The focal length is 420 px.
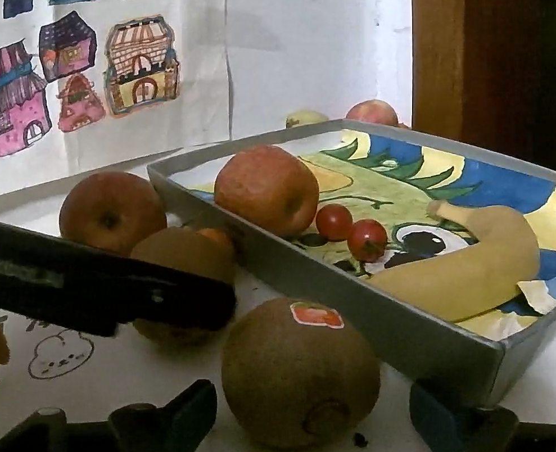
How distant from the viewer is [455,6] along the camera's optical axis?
0.42 m

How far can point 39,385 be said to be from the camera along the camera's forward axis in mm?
178

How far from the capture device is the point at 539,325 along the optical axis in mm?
124

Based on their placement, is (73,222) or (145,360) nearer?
(145,360)

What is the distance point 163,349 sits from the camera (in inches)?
7.78

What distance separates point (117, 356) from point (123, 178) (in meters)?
0.12

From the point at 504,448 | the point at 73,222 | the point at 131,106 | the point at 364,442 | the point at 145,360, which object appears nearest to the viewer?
the point at 504,448

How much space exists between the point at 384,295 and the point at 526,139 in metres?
0.54

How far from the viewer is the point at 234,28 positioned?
1.461 feet

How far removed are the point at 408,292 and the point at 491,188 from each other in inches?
8.91

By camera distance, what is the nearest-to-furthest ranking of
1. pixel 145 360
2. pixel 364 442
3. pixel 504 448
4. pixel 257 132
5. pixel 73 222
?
pixel 504 448 < pixel 364 442 < pixel 145 360 < pixel 73 222 < pixel 257 132

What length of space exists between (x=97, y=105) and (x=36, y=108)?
6.6 centimetres

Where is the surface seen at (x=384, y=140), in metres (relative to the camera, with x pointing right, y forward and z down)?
(0.118, 0.460, -0.099)

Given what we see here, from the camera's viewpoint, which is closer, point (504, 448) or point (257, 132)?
point (504, 448)

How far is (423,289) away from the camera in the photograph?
176mm

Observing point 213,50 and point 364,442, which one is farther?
point 213,50

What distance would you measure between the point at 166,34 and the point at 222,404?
0.39 m

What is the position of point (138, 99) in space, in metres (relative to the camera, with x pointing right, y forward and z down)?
(-0.148, 0.415, -0.136)

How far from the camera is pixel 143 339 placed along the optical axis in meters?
0.21

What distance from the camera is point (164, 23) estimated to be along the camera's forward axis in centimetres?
40.4

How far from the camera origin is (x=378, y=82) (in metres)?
0.56

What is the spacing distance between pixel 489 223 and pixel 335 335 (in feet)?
0.53

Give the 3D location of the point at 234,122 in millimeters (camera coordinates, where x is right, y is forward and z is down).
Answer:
(-53, 487, -123)
